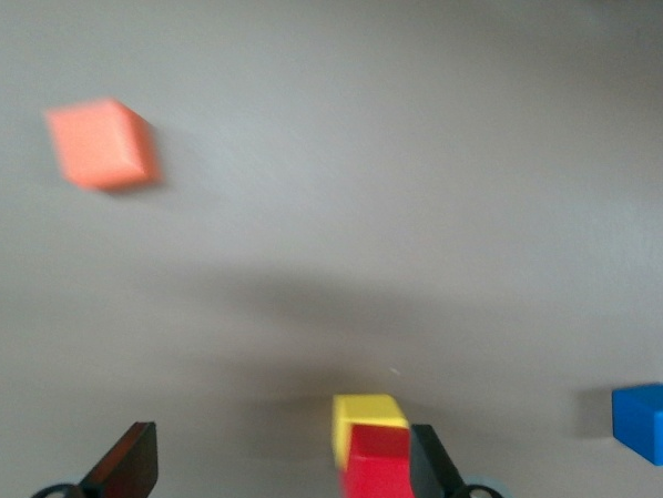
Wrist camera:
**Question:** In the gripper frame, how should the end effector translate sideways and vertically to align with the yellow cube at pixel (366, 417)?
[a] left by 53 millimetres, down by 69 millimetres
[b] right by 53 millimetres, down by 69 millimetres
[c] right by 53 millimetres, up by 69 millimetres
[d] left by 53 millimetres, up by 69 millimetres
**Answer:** b

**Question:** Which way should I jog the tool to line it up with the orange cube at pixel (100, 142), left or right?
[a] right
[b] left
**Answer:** b

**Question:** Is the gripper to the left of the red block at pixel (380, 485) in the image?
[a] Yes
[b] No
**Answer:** a

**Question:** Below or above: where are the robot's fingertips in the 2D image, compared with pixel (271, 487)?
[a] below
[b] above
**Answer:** b

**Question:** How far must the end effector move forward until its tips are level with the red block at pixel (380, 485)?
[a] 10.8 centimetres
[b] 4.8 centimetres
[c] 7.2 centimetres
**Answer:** a

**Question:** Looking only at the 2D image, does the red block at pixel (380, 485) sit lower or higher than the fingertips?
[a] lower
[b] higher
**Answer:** a

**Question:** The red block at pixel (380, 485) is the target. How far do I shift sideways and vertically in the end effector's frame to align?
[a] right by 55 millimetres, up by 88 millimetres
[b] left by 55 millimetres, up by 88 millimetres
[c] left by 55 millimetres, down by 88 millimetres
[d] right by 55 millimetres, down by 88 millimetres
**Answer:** d

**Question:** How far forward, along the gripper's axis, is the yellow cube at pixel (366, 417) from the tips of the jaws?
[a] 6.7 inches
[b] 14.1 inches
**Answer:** a

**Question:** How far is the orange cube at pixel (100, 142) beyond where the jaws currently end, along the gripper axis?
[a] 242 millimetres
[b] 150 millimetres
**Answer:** b

